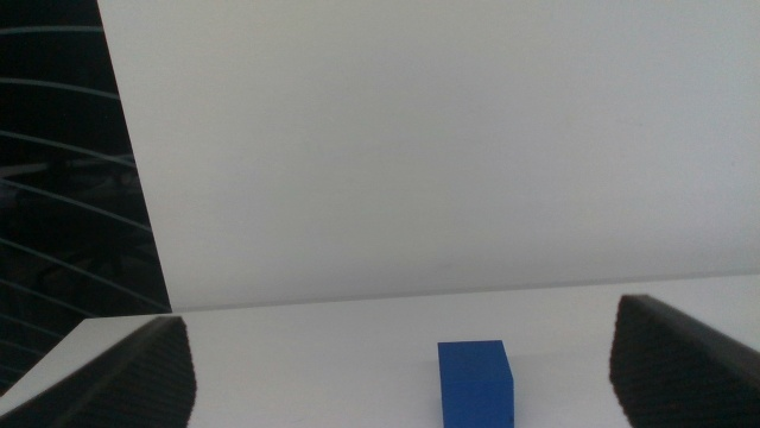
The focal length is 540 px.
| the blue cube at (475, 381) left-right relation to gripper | right |
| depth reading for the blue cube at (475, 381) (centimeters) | 36.3 |
